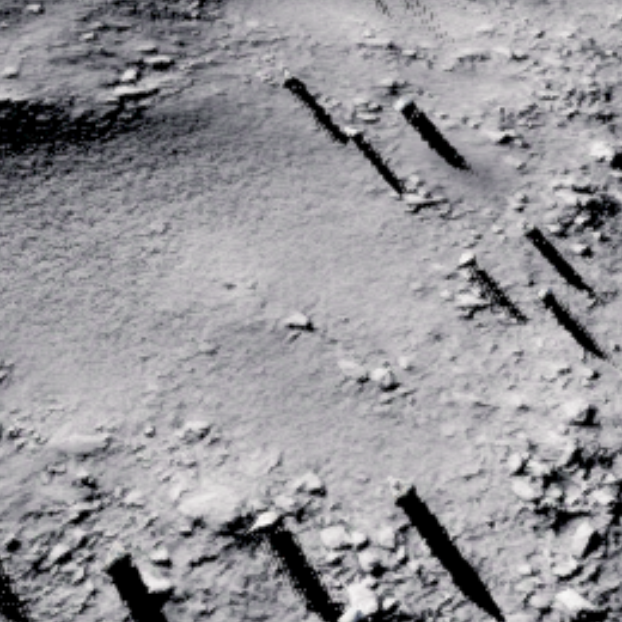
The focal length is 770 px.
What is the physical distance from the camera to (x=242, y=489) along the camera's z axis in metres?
1.25

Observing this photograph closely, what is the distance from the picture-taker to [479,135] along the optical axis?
2.32 metres

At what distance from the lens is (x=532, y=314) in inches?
69.1

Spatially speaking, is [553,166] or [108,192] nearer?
[108,192]

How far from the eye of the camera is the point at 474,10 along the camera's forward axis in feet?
9.84

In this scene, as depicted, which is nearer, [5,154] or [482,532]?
[482,532]

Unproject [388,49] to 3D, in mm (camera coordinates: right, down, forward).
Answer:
(208, -789, 2652)

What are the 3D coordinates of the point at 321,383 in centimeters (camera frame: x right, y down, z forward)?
(1, 15, 147)

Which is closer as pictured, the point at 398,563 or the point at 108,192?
the point at 398,563

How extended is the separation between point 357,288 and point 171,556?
2.54ft

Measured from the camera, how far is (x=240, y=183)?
1.93 meters

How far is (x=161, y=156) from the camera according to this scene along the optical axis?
6.43 ft

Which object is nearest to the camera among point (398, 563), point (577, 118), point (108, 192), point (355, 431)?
point (398, 563)

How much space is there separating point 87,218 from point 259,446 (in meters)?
0.72

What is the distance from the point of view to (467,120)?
237cm

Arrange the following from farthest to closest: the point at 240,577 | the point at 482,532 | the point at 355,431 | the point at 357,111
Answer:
the point at 357,111
the point at 355,431
the point at 482,532
the point at 240,577

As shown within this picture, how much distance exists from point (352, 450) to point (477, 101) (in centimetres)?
143

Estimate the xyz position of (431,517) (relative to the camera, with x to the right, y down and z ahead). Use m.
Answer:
(0.19, 0.35, 1.30)

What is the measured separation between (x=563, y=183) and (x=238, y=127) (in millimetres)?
843

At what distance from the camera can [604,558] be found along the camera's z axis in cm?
131

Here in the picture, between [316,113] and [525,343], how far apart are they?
0.94 m

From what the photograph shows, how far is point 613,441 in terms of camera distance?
4.97ft

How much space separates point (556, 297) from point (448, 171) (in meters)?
0.50
